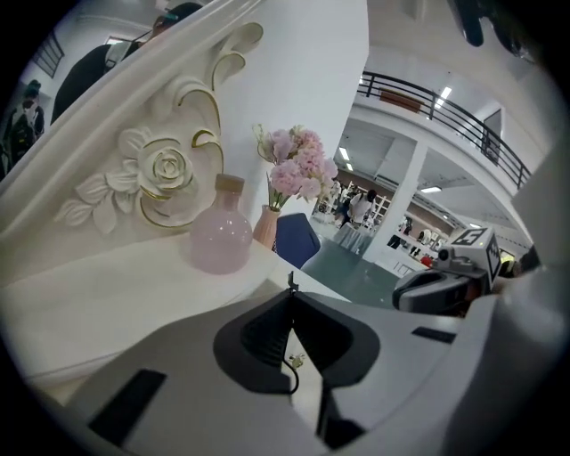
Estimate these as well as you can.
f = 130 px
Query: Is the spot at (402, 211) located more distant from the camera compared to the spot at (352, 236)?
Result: nope
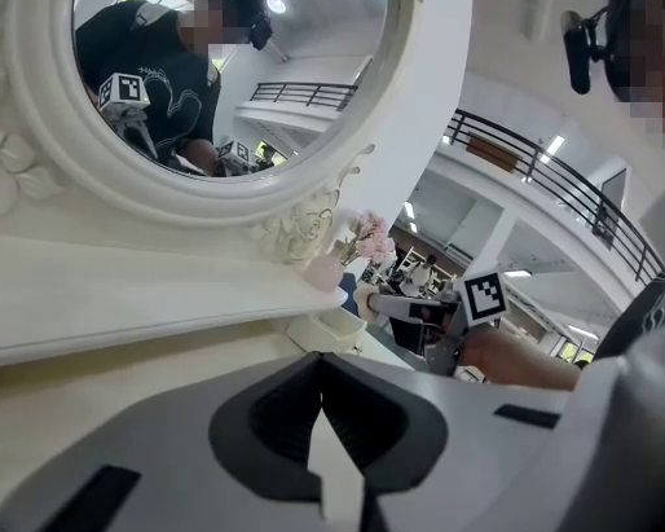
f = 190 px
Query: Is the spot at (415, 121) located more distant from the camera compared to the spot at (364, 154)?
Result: yep
